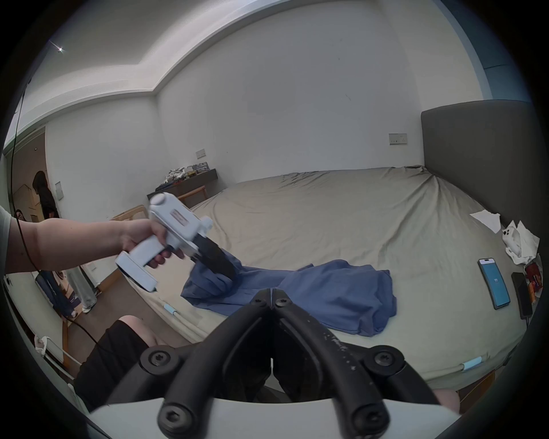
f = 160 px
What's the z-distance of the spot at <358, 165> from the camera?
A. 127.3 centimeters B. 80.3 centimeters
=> A. 127.3 centimeters
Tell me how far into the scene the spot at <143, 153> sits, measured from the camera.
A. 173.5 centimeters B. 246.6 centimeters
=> A. 173.5 centimeters
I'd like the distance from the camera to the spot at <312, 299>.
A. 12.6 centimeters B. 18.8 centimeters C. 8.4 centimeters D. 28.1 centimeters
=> D. 28.1 centimeters
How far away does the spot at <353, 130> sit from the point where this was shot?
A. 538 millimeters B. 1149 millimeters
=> B. 1149 millimeters
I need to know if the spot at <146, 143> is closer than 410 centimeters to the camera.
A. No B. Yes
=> B. Yes
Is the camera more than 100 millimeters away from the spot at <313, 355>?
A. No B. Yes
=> A. No
